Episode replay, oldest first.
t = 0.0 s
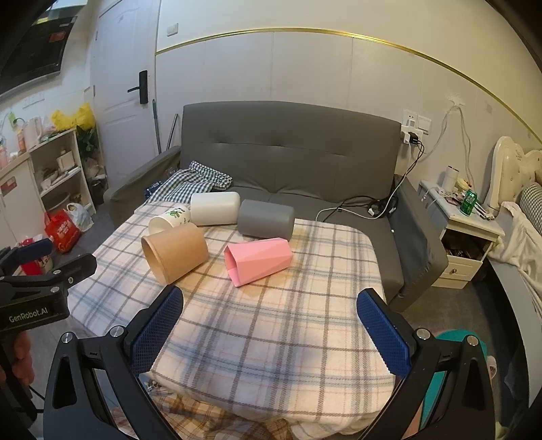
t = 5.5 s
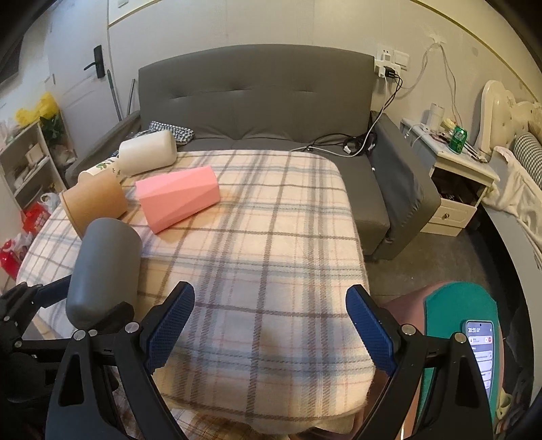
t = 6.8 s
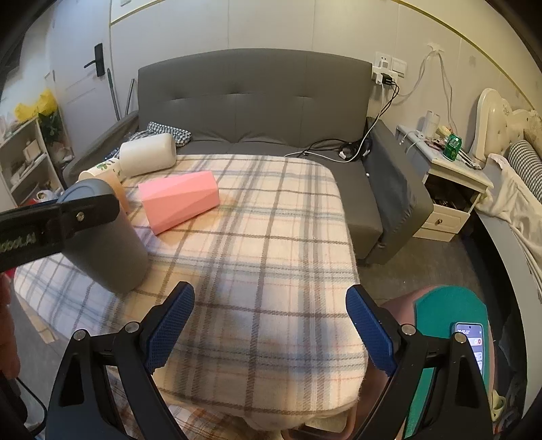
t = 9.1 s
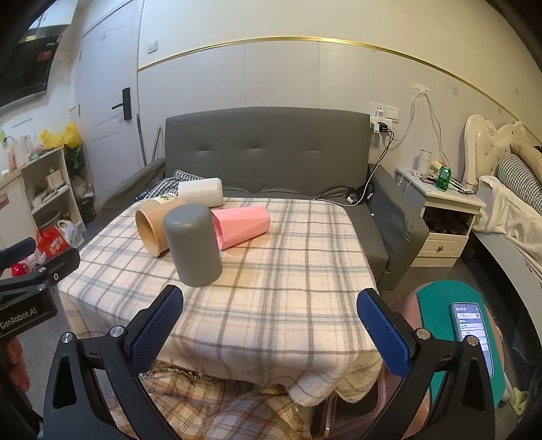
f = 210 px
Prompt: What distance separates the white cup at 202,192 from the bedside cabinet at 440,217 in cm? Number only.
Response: 132

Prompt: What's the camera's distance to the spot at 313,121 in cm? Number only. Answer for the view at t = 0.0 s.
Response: 84

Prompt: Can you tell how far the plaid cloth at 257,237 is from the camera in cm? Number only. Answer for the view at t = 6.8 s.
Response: 24

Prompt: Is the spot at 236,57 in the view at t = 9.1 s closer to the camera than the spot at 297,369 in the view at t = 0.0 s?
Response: No.

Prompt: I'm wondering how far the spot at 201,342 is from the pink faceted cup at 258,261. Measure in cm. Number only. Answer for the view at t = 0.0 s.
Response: 14

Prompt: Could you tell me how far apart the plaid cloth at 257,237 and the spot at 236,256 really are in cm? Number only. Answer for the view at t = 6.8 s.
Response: 4

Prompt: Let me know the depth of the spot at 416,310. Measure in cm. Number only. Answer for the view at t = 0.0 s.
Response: 79

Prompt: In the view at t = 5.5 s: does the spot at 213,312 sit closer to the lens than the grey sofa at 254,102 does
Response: Yes.

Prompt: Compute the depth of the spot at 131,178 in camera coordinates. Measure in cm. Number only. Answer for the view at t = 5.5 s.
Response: 33

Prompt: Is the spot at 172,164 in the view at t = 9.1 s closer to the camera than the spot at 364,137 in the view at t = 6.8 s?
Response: No.

